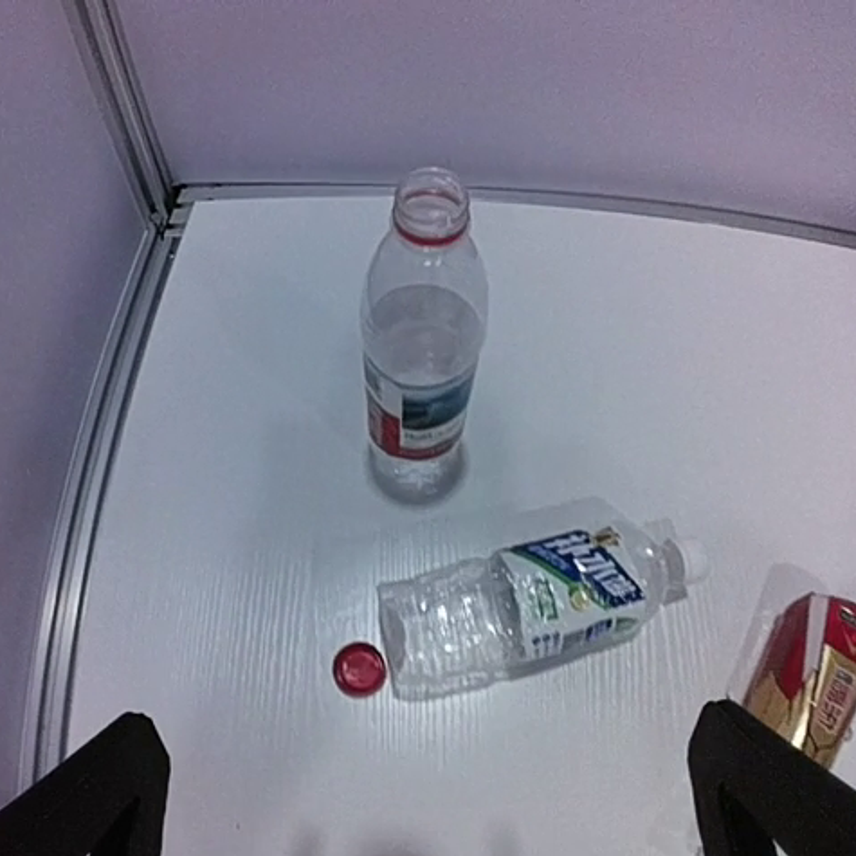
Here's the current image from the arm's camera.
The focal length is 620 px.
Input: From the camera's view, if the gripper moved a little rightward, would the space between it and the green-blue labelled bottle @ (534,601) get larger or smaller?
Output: smaller
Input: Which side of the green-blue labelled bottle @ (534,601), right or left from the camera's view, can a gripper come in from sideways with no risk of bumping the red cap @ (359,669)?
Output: right
